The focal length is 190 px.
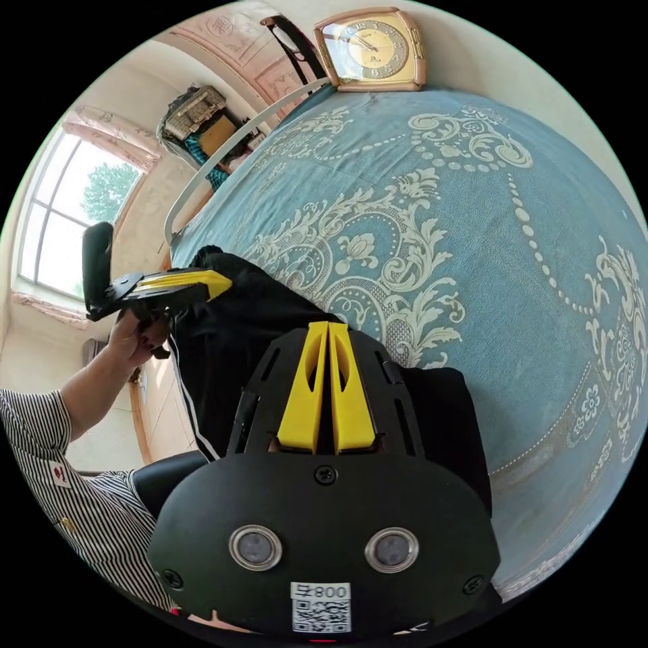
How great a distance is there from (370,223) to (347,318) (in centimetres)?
12.5

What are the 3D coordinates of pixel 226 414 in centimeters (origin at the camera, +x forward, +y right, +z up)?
(20.6, -12.5, -10.9)

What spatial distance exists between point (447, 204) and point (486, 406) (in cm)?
22.3

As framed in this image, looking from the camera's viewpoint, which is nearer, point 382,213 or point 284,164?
point 382,213

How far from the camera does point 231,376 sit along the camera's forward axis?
0.21 m

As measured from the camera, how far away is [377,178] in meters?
0.22

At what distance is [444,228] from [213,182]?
256.1 centimetres

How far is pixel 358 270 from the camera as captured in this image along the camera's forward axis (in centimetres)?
20.4

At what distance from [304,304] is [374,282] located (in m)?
0.08

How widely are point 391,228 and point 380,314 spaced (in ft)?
0.35

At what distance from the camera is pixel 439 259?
167 millimetres

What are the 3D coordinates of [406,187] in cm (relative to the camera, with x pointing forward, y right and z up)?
(19.7, 10.9, 18.7)

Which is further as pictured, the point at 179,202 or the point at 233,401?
the point at 179,202

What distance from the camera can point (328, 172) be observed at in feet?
0.87

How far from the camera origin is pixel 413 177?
0.636 feet

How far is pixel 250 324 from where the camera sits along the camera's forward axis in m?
0.22

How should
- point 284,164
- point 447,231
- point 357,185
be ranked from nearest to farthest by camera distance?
point 447,231 → point 357,185 → point 284,164

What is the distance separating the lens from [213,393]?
8.52 inches

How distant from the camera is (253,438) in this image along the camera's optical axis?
0.188ft

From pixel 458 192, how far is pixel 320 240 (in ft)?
0.64

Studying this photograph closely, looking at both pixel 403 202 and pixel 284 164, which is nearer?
pixel 403 202

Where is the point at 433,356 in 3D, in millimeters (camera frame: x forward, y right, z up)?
(155, 98, -25)

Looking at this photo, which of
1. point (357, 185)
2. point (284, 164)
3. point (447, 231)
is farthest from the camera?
point (284, 164)
